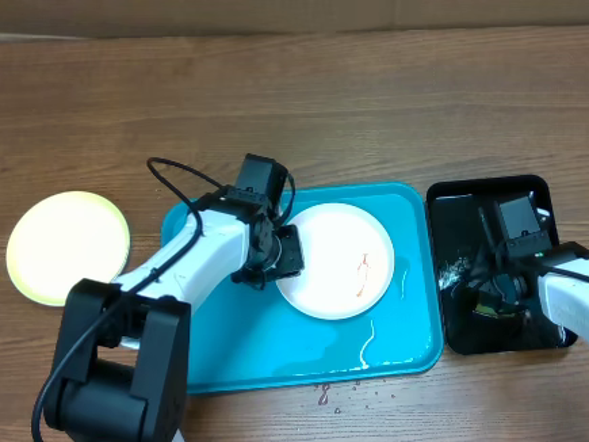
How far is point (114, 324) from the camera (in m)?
0.507
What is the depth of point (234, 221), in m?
0.634
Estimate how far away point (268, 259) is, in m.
0.788
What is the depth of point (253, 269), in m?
0.799
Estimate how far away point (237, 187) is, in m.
0.735
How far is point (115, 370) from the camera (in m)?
0.486
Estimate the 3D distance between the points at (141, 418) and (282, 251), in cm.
39.3
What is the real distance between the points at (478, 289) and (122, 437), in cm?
51.6
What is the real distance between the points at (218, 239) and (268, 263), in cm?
20.5
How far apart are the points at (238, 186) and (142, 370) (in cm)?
31.7
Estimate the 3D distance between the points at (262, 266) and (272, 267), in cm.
2.9
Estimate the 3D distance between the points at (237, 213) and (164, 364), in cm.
22.6
